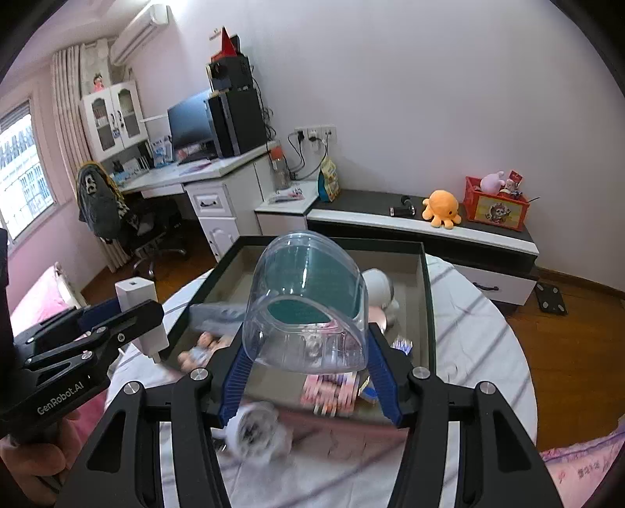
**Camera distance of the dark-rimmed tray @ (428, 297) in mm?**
234

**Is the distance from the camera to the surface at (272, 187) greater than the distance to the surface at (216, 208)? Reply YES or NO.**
YES

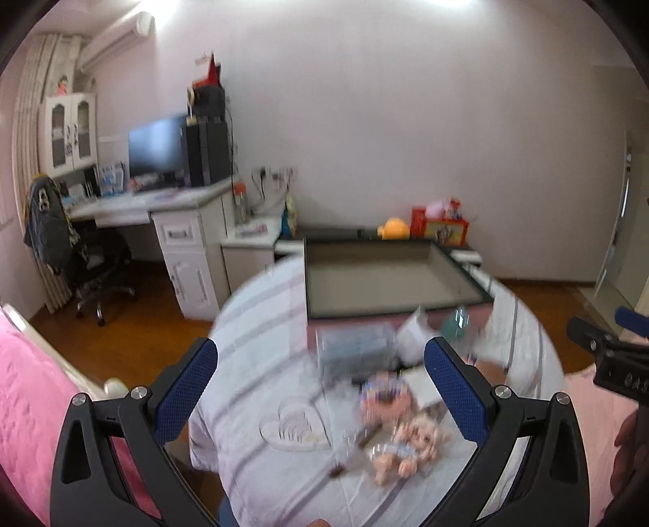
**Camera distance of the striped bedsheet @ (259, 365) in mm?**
281

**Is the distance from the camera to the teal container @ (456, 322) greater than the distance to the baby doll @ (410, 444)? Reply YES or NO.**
YES

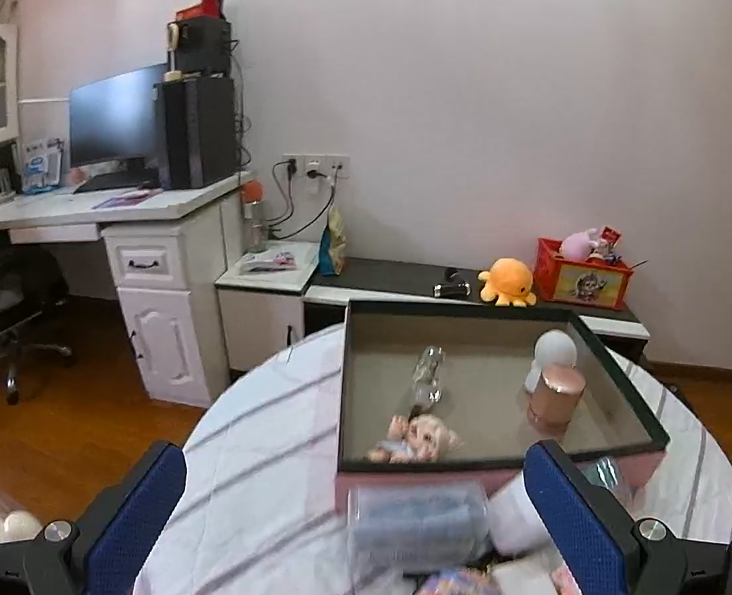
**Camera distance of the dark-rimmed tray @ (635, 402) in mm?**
317

